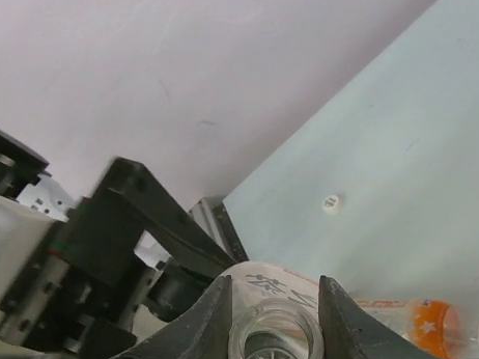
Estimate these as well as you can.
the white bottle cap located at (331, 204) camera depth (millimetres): 638
